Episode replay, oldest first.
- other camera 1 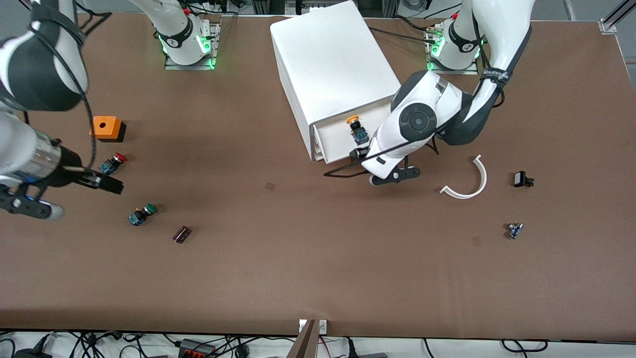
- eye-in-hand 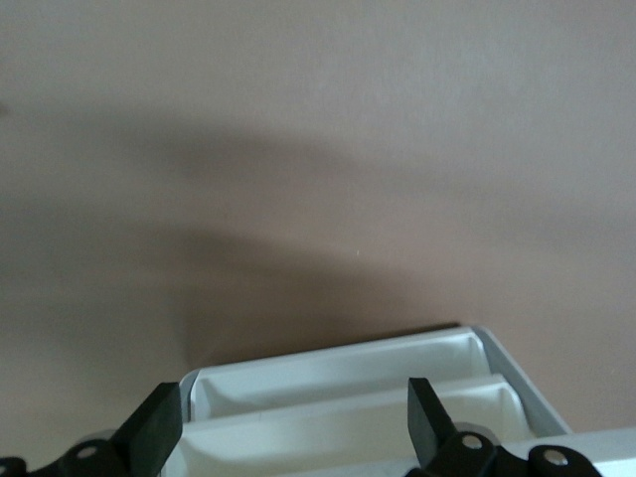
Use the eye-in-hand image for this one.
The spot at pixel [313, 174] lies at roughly 30.5 cm from the camera.
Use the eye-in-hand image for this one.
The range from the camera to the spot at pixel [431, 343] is 33.7 cm.
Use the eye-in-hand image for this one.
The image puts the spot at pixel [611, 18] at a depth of 27.5 cm.
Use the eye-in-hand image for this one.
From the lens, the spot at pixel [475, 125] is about 29.7 cm away.
